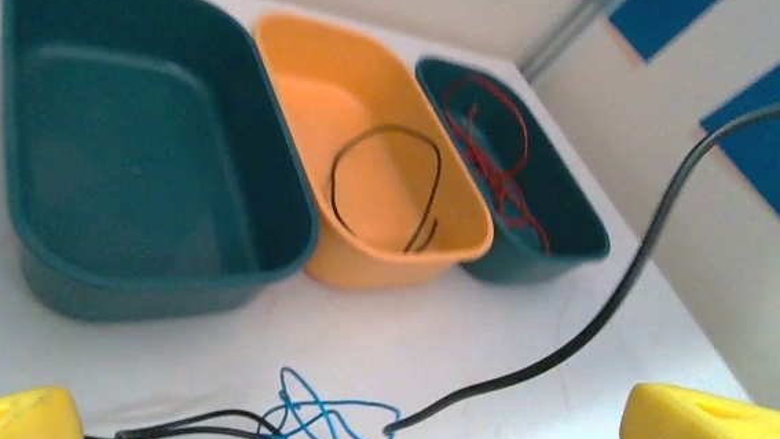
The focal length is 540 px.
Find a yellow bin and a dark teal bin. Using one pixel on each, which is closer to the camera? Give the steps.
Yellow bin: pixel (402, 209), depth ~ 47.6 cm
Dark teal bin: pixel (157, 191), depth ~ 35.6 cm
Depths: 35.6 < 47.6
Closer to the camera: dark teal bin
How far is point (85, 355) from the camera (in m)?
0.277
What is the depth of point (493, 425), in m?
0.389
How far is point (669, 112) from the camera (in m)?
0.730
